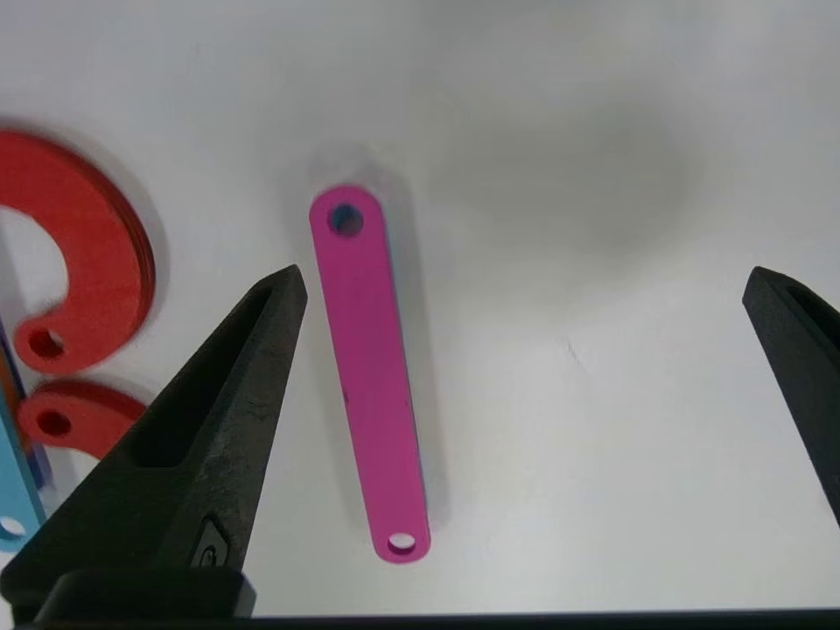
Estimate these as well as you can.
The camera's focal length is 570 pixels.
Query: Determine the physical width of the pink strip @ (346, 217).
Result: I'd estimate 2.0 cm.
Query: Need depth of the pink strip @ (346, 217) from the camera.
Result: It's roughly 15.9 cm from the lens.
